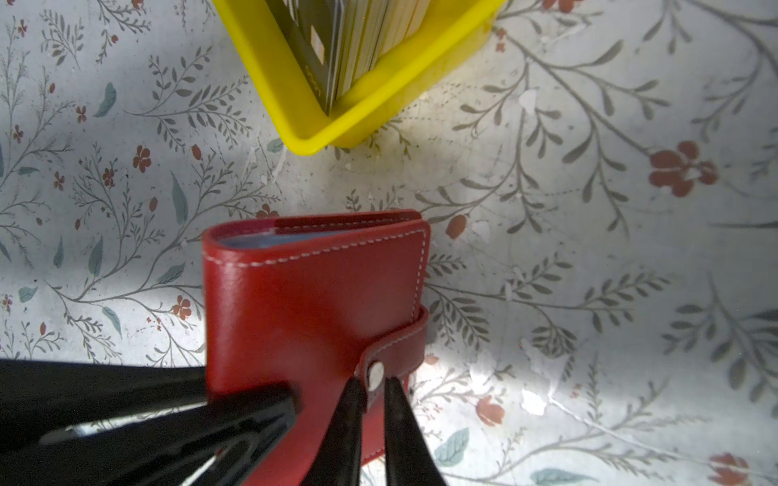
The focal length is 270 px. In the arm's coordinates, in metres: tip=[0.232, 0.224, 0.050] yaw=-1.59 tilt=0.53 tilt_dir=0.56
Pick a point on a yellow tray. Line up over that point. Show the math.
Yellow tray: pixel (319, 139)
Going straight down, the gripper lands at: (382, 388)
Error right in the picture ≈ -0.021 m
Error up in the picture ≈ 0.083 m
Picture right, in the arm's axes = (cos(yaw), sin(yaw)) = (cos(-1.59), sin(-1.59)) = (-0.019, -1.000)
Picture up, in the arm's axes = (-sin(yaw), cos(yaw)) = (1.000, -0.019)
Move = error right × picture right + error up × picture up = -0.021 × (-0.019, -1.000) + 0.083 × (1.000, -0.019) = (0.083, 0.019) m
Goal = tip + move = (0.232, 0.224) + (0.083, 0.019) = (0.315, 0.243) m
Distance to move = √(0.083² + 0.019²) = 0.085 m
Lined up to begin with (within 0.02 m)? 0.085 ≥ 0.02, so no
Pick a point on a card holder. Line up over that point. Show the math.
Card holder: pixel (311, 302)
Going straight down, the gripper lands at: (382, 388)
Error right in the picture ≈ -0.013 m
Error up in the picture ≈ 0.034 m
Picture right, in the arm's axes = (cos(yaw), sin(yaw)) = (cos(-1.59), sin(-1.59)) = (-0.019, -1.000)
Picture up, in the arm's axes = (-sin(yaw), cos(yaw)) = (1.000, -0.019)
Move = error right × picture right + error up × picture up = -0.013 × (-0.019, -1.000) + 0.034 × (1.000, -0.019) = (0.034, 0.012) m
Goal = tip + move = (0.232, 0.224) + (0.034, 0.012) = (0.266, 0.236) m
Distance to move = √(0.034² + 0.012²) = 0.036 m
Lined up to begin with (within 0.02 m)? 0.036 ≥ 0.02, so no
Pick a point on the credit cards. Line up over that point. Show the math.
Credit cards: pixel (336, 42)
Going straight down, the gripper lands at: (382, 388)
Error right in the picture ≈ -0.016 m
Error up in the picture ≈ 0.116 m
Picture right, in the arm's axes = (cos(yaw), sin(yaw)) = (cos(-1.59), sin(-1.59)) = (-0.019, -1.000)
Picture up, in the arm's axes = (-sin(yaw), cos(yaw)) = (1.000, -0.019)
Move = error right × picture right + error up × picture up = -0.016 × (-0.019, -1.000) + 0.116 × (1.000, -0.019) = (0.116, 0.014) m
Goal = tip + move = (0.232, 0.224) + (0.116, 0.014) = (0.348, 0.238) m
Distance to move = √(0.116² + 0.014²) = 0.117 m
Lined up to begin with (within 0.02 m)? 0.117 ≥ 0.02, so no
